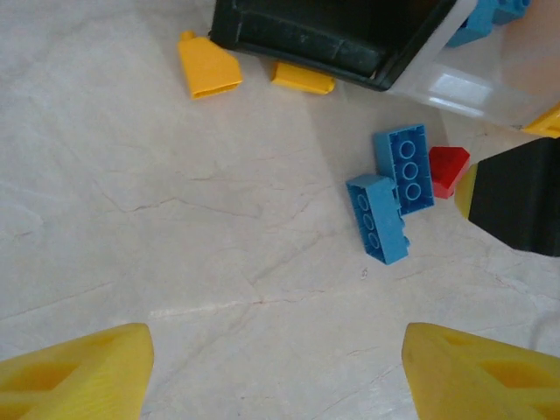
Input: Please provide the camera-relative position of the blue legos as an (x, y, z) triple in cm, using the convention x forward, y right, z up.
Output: (24.3, 8.2, 1.7)
